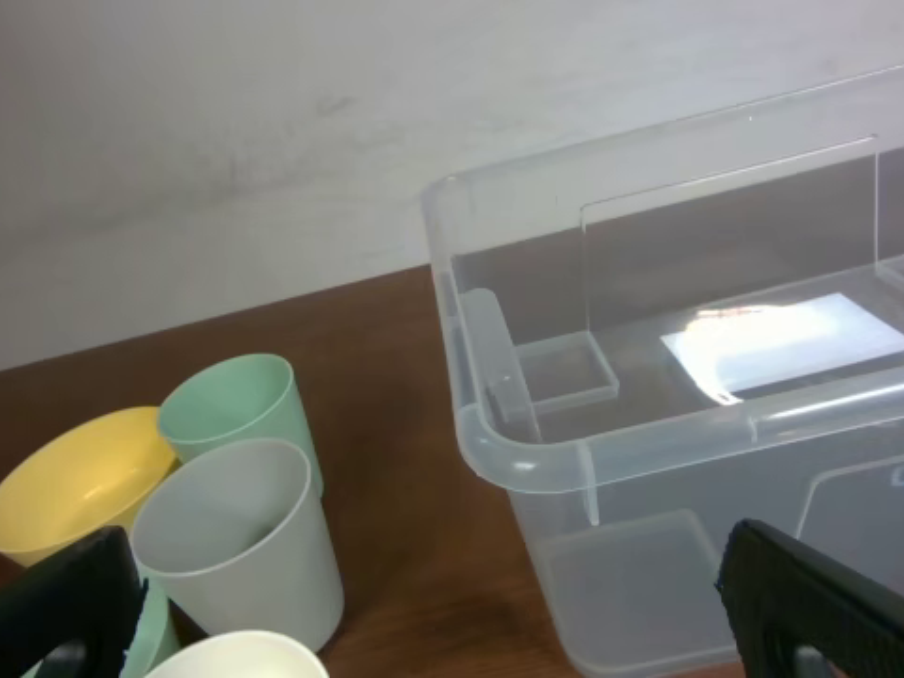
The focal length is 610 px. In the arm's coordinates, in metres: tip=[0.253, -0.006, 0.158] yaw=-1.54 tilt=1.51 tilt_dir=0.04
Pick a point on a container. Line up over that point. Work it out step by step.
Container: pixel (739, 275)
Going straight down, the gripper lands: below the picture
Error right in the picture ~ 0.183 m
Error up in the picture ~ 0.323 m
Picture right, in the arm's axes = (cos(yaw), sin(yaw)) = (cos(-1.54), sin(-1.54)) = (0.031, -1.000)
Picture up, in the arm's axes = (-sin(yaw), cos(yaw)) = (1.000, 0.031)
Move = error right * picture right + error up * picture up = 0.183 * (0.031, -1.000) + 0.323 * (1.000, 0.031) = (0.329, -0.173) m
Goal = tip + move = (0.253, -0.006) + (0.329, -0.173) = (0.582, -0.179) m
Length of the move = sqrt(0.329**2 + (-0.173)**2) = 0.372 m
Already lined up (within 0.02 m)? 0.372 >= 0.02, so no
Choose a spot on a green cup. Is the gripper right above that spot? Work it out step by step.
Green cup: pixel (236, 403)
Going straight down, the gripper lands: below the picture
Error right in the picture ~ -0.145 m
Error up in the picture ~ 0.230 m
Picture right, in the arm's axes = (cos(yaw), sin(yaw)) = (cos(-1.54), sin(-1.54)) = (0.031, -1.000)
Picture up, in the arm's axes = (-sin(yaw), cos(yaw)) = (1.000, 0.031)
Move = error right * picture right + error up * picture up = -0.145 * (0.031, -1.000) + 0.230 * (1.000, 0.031) = (0.226, 0.152) m
Goal = tip + move = (0.253, -0.006) + (0.226, 0.152) = (0.479, 0.146) m
Length of the move = sqrt(0.226**2 + 0.152**2) = 0.272 m
Lined up (within 0.02 m)? 0.272 >= 0.02, so no
